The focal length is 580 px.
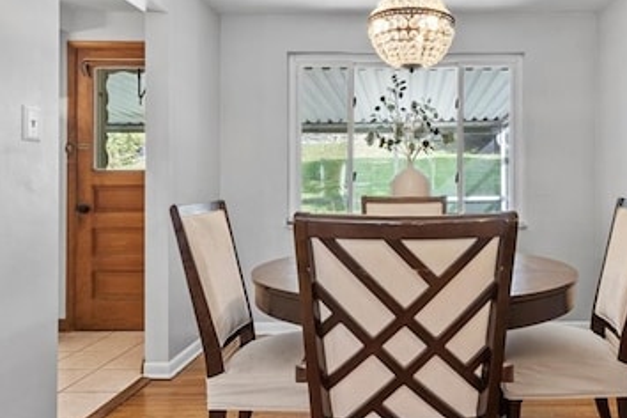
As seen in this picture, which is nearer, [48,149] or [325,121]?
[48,149]

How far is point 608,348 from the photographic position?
6.65ft

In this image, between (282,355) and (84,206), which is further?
(84,206)

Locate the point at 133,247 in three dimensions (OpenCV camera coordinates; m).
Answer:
(-1.30, 0.27, 4.60)

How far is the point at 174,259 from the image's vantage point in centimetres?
360

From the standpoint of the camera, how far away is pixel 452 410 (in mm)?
1333

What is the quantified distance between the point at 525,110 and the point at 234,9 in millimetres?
2246

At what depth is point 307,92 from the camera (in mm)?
4476

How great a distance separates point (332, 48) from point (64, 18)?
6.22 ft

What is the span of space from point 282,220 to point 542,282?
2.71 meters

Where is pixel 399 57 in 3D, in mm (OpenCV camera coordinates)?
(385, -676, 2529)

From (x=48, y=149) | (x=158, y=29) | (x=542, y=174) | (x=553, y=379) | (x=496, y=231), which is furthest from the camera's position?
(x=542, y=174)

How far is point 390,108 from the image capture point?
171 inches

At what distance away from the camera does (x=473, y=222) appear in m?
1.21

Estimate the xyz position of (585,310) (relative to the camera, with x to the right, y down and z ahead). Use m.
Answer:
(2.02, 0.76, 4.07)

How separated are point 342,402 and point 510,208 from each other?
10.5 feet

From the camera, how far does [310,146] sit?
4493mm

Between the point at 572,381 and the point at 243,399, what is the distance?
111 cm

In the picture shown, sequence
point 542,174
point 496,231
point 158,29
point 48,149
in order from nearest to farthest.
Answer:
point 496,231 → point 48,149 → point 158,29 → point 542,174

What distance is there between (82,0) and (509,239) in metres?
3.88

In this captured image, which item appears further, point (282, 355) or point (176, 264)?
point (176, 264)

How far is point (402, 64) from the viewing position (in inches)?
102

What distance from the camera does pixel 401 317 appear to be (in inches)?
51.2
